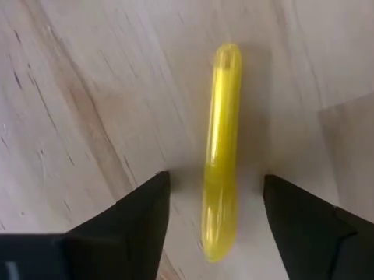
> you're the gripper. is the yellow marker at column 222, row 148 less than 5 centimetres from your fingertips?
Yes.
